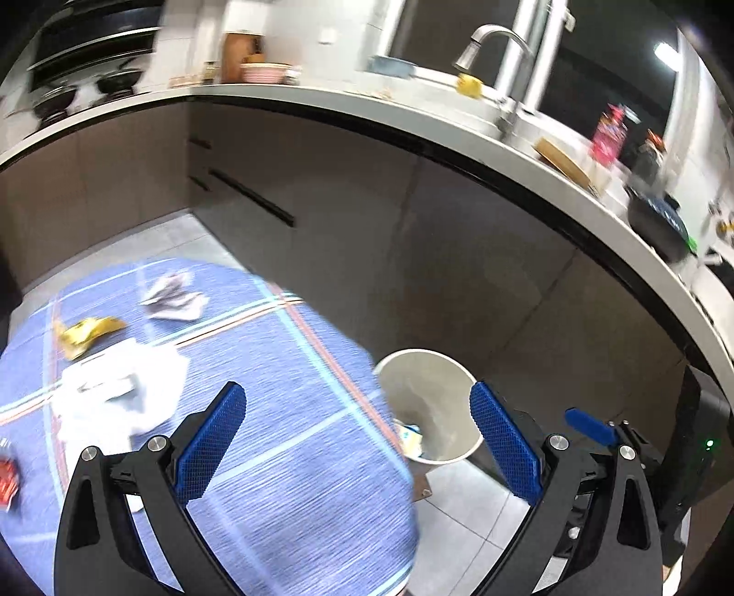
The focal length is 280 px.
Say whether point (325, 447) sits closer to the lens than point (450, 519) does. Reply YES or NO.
YES

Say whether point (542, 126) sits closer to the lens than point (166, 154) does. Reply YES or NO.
YES

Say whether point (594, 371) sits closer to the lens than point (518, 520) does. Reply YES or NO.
YES

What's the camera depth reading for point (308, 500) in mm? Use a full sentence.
Point (308, 500) has a depth from the camera of 184mm.

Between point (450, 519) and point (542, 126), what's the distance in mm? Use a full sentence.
Taking depth into account, point (450, 519) and point (542, 126) are 1344mm apart.

